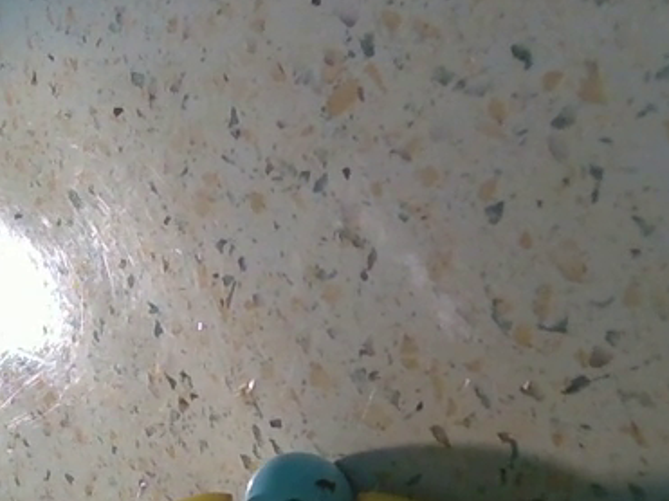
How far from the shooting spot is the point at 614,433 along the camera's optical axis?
0.077 metres

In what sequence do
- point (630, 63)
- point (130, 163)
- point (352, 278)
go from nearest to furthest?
point (630, 63), point (352, 278), point (130, 163)

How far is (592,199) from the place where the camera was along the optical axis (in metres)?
0.075

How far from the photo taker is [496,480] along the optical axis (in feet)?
0.279

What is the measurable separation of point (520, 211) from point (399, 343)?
0.023m

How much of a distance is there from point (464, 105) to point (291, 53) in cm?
2.6

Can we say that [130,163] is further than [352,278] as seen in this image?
Yes

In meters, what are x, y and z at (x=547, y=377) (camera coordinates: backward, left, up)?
(-0.080, -0.024, -0.014)

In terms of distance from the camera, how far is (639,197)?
7.3 centimetres

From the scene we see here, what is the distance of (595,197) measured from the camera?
0.075 meters

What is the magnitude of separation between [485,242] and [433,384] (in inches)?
0.76

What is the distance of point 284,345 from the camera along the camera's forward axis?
10.1cm

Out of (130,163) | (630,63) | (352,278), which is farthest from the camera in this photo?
(130,163)

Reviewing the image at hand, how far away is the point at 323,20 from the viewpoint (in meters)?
0.091

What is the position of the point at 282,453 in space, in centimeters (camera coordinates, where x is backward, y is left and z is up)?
(-10.4, 0.8, -3.0)

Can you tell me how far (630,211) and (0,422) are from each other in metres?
0.136

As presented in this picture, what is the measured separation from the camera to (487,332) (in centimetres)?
8.4

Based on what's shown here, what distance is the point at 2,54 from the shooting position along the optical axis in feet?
0.437

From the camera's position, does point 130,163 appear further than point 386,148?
Yes

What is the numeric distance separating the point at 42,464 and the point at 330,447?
7.7 centimetres

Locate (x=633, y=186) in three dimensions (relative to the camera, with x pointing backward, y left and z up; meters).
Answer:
(-0.073, -0.030, 0.006)

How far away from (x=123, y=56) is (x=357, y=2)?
4.5cm
